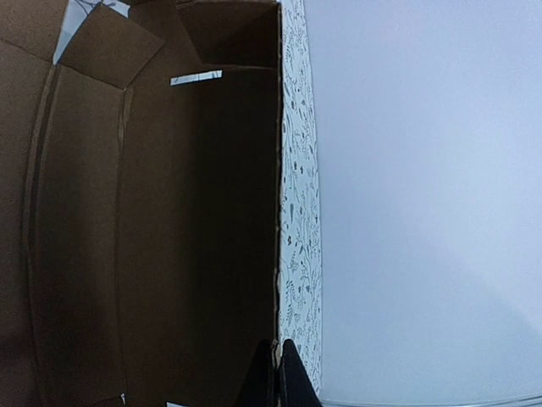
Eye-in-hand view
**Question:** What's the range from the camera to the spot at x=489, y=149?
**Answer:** 515 mm

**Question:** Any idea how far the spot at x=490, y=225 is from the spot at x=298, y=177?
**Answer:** 462 mm

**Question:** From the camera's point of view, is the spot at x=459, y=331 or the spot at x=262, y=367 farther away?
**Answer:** the spot at x=459, y=331

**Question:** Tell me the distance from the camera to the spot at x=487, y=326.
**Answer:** 533 mm

